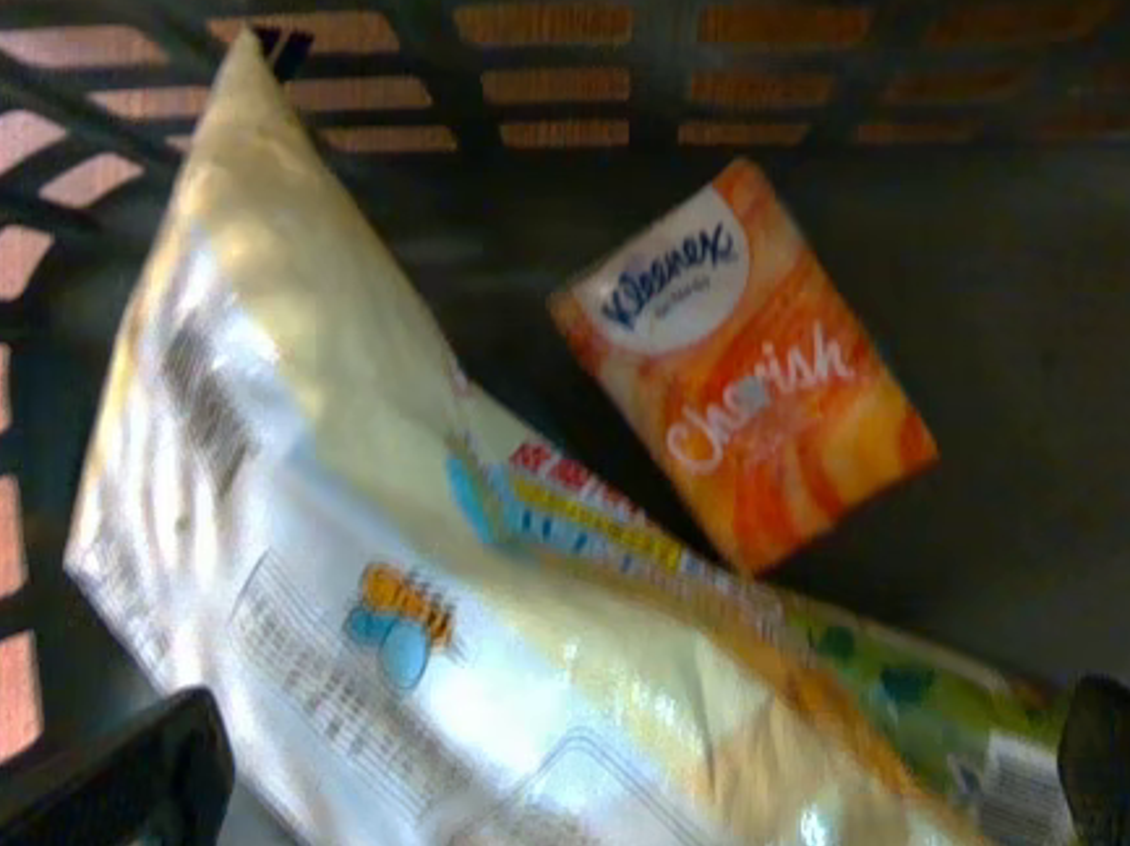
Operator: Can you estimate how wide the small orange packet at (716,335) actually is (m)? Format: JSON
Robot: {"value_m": 0.052}
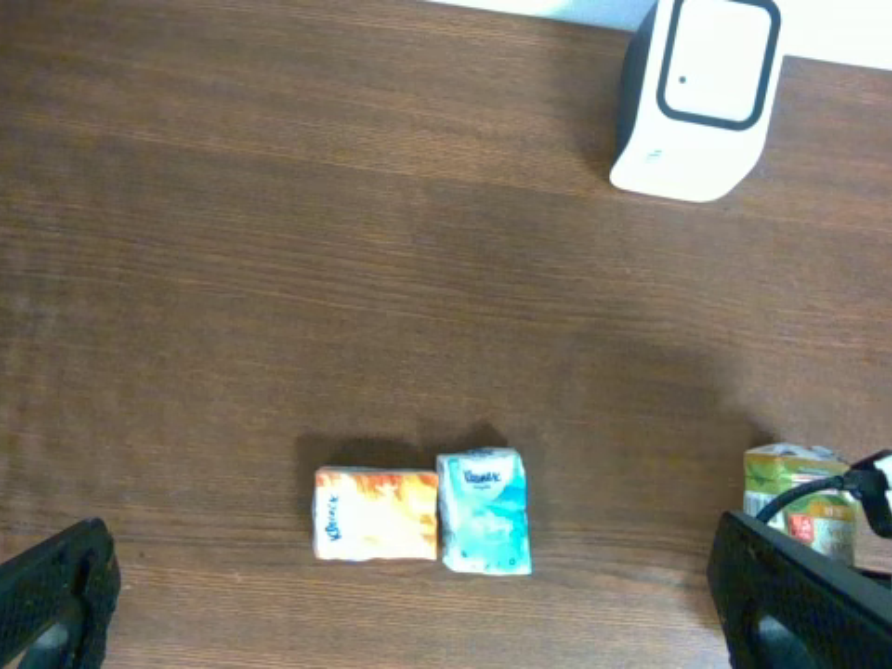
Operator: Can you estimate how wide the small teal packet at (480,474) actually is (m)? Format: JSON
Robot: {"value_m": 0.051}
